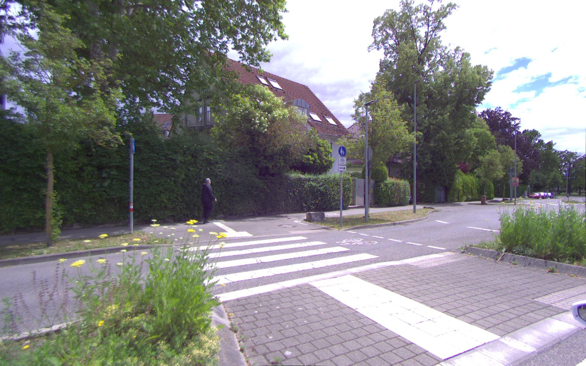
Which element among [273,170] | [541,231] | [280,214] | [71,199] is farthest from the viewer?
[273,170]

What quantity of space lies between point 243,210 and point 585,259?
39.6 ft

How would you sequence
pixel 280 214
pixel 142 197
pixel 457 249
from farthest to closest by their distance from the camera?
pixel 280 214 > pixel 142 197 > pixel 457 249

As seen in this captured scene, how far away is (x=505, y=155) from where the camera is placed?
40374 millimetres

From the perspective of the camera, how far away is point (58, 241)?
7.40 metres

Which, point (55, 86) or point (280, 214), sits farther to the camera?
point (280, 214)

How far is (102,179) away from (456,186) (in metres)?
39.2

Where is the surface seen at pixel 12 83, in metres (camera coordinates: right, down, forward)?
(-5.26, -1.83, 5.59)

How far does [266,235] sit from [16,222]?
23.7 ft

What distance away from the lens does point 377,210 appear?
1842cm

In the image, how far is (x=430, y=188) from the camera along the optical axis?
3237 cm

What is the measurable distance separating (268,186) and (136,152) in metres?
6.60

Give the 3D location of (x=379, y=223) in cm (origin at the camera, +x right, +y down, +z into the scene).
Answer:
(353, 155, 1261)

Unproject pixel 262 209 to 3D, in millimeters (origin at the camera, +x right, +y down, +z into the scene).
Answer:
(-1707, 1196, 15475)

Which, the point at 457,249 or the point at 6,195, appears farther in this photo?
the point at 6,195

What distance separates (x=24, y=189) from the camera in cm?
883

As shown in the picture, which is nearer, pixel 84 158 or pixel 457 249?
pixel 457 249

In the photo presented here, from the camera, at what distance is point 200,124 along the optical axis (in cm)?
2268

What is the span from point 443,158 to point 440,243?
2576cm

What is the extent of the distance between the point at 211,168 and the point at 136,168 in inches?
119

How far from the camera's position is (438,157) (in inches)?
1287

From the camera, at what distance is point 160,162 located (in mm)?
11266

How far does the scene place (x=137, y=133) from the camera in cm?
1083
